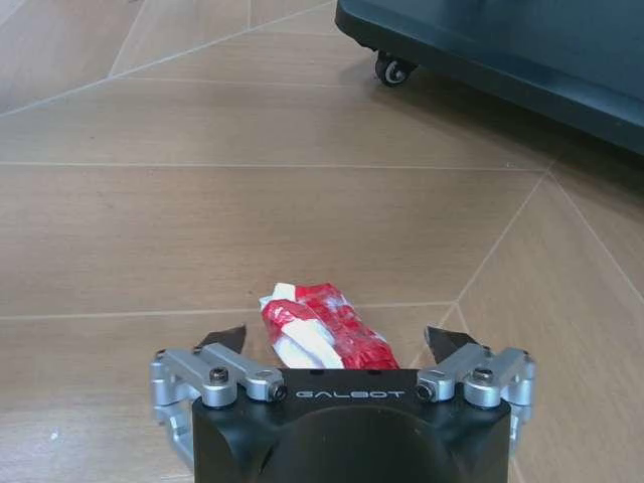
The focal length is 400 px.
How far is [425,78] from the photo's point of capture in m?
0.459

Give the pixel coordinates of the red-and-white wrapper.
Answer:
[322, 326]

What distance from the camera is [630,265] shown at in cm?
29.9

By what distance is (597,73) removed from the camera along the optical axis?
0.315m

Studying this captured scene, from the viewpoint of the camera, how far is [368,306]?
0.253m

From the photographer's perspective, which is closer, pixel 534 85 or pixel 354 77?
pixel 534 85

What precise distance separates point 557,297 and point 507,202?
3.69 inches

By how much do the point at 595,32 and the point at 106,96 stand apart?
471mm

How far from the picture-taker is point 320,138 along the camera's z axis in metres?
0.366

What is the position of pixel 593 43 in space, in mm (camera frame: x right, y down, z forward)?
(250, -182, 354)

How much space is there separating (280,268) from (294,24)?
1.345ft

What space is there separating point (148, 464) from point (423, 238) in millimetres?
222

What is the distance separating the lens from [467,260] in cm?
28.6

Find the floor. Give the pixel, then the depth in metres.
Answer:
[201, 201], 0.300 metres

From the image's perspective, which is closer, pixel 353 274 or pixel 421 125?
pixel 353 274

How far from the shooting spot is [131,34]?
465mm

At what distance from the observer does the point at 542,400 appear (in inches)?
8.79

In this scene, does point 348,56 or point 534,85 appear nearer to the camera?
point 534,85

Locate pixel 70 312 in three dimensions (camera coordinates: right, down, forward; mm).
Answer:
(-146, 41, 232)
